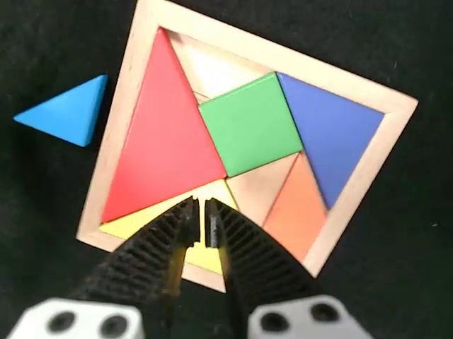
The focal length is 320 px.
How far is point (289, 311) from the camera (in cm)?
7.6
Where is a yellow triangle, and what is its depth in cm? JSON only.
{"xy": [123, 227], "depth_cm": 16.1}
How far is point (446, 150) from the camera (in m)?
0.143
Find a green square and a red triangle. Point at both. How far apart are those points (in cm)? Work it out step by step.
Green square: pixel (249, 123), depth ≈ 14.2 cm
Red triangle: pixel (168, 158), depth ≈ 14.7 cm
Difference across the image ≈ 4.0 cm
Depth difference = 14.7 - 14.2 = 0.5 cm
Straight-line distance = √(difference across the image² + depth difference²) = √(4.0² + 0.5²) = 4.0 cm
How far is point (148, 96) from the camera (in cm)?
13.8
